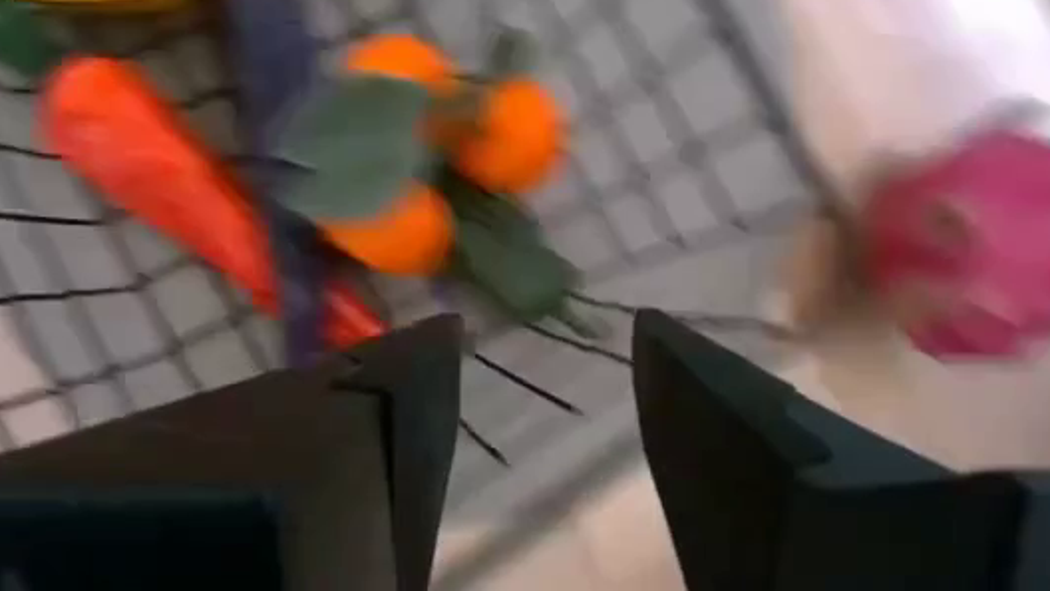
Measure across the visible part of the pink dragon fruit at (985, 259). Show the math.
Actual size ≈ 9.9 cm
Edges: (985, 132), (985, 355)
Apparent size = 355 − 132 = 223 px
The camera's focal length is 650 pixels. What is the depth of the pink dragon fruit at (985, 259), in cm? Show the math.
Depth = focal length × actual size / apparent size = 650 × 9.9 / 223 = 28.9 cm
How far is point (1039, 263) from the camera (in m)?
0.252
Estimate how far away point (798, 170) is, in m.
0.307
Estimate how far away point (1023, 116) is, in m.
0.354
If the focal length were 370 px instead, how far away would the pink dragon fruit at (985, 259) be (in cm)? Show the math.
Depth = focal length × actual size / apparent size = 370 × 9.9 / 223 = 16.4 cm
